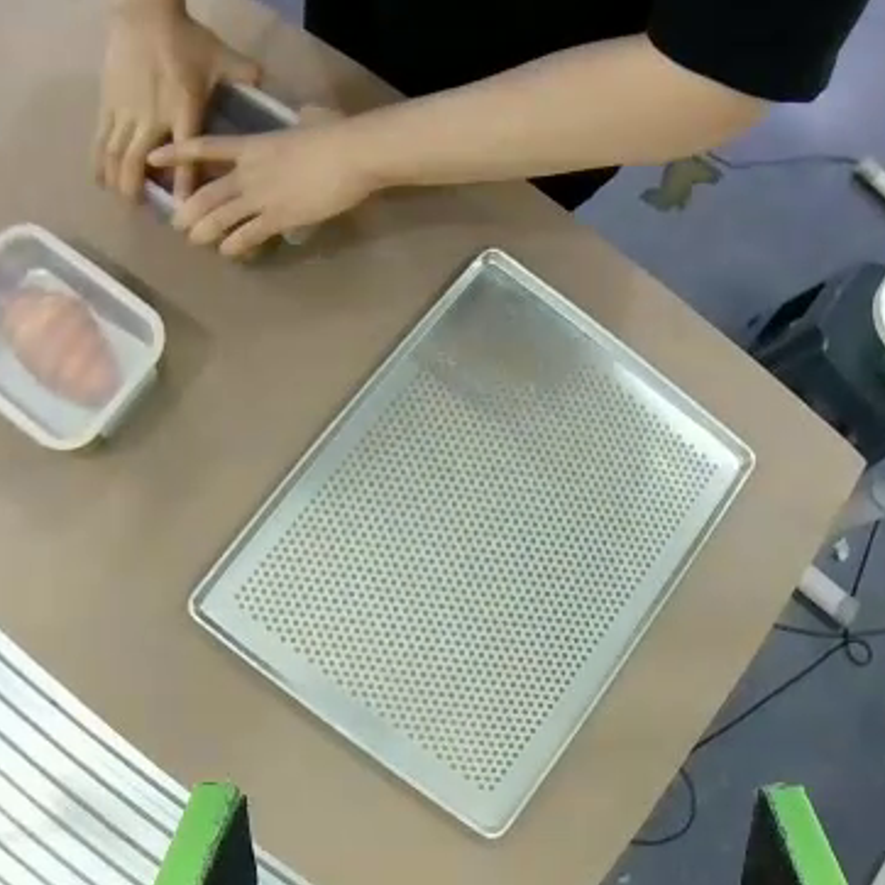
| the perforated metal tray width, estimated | 31 cm |
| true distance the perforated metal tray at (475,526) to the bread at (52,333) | 39 cm |
